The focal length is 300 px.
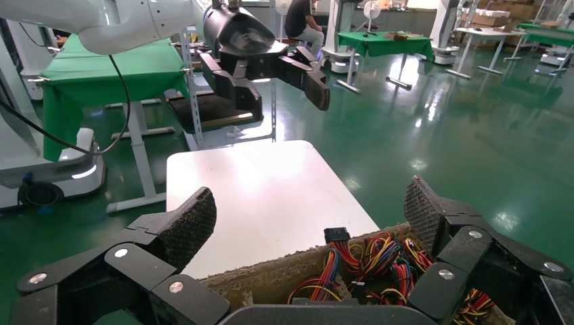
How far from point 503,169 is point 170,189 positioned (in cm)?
241.3

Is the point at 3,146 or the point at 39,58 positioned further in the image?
the point at 39,58

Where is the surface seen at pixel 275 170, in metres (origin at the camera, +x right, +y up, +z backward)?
(-0.050, -0.018, -1.046)

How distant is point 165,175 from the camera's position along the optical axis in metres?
1.984

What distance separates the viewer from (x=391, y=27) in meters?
5.208

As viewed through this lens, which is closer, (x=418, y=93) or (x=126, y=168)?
(x=126, y=168)

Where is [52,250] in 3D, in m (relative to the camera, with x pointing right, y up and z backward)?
(-1.152, -0.413, -1.422)

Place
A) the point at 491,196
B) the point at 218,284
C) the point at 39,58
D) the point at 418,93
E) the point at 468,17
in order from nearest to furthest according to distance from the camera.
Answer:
the point at 218,284
the point at 491,196
the point at 39,58
the point at 418,93
the point at 468,17

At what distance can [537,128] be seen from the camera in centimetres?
290.8

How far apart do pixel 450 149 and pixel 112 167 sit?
8.648 ft

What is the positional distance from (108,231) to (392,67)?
14.331 feet

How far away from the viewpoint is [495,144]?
257.6 cm

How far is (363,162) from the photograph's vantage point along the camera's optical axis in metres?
2.248

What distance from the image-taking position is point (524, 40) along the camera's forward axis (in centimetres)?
560.9

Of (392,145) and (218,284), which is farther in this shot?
(392,145)

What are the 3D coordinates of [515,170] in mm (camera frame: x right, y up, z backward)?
(1735, -39, -2243)

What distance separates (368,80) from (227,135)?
271.7 cm

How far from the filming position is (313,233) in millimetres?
782

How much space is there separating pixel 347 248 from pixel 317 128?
236.5 cm

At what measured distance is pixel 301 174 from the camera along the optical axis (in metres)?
1.025

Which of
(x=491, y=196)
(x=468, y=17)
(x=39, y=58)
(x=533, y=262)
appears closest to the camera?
(x=533, y=262)

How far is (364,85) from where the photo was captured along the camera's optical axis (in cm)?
379.8

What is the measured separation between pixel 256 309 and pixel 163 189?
195.0 centimetres
